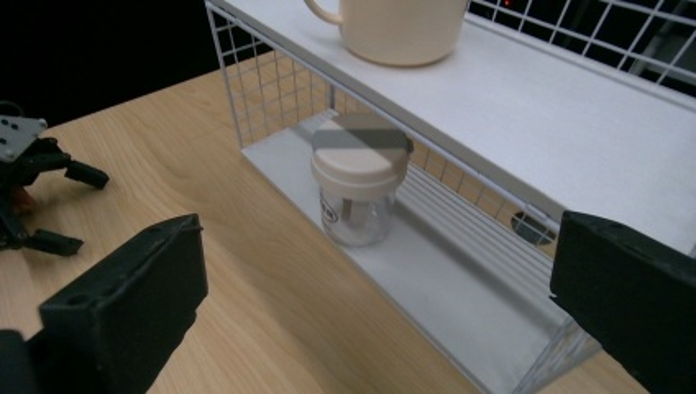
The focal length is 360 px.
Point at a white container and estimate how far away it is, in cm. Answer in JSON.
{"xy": [361, 146], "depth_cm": 28.7}
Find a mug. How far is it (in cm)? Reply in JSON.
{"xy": [398, 32], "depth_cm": 21.2}
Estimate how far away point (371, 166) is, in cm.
27.3
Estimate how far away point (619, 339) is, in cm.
7.2
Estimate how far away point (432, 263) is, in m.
0.352
